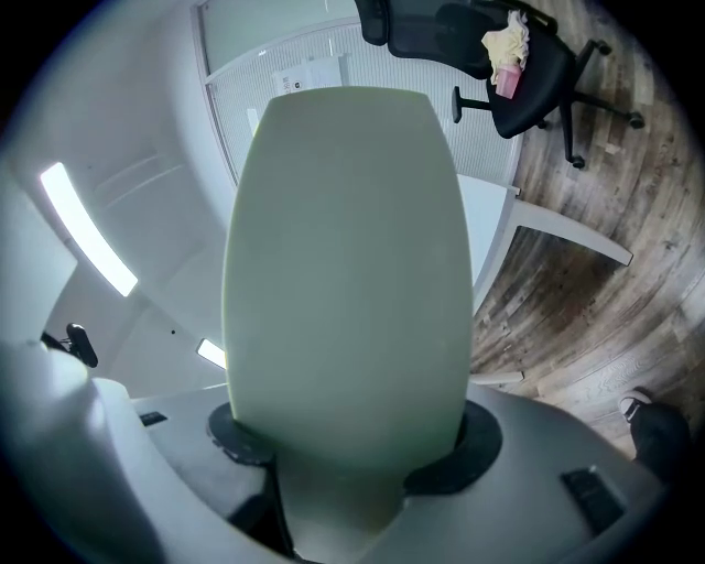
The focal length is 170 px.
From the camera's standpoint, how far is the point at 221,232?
5.727 ft

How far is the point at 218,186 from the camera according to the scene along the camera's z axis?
1285mm

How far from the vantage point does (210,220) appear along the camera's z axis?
1615 mm
